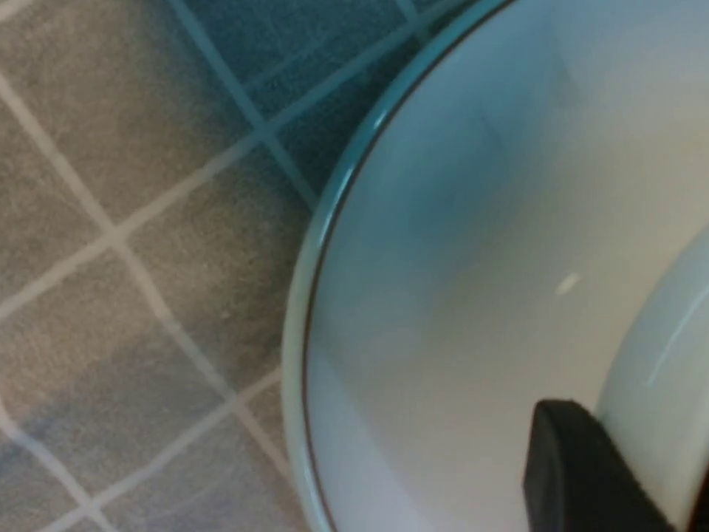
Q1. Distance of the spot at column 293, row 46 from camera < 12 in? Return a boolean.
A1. True

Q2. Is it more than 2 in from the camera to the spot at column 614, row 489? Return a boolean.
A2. True

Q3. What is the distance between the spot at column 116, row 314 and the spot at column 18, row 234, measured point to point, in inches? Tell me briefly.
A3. Just about 1.0 in.

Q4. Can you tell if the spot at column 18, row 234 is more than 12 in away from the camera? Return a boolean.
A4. False

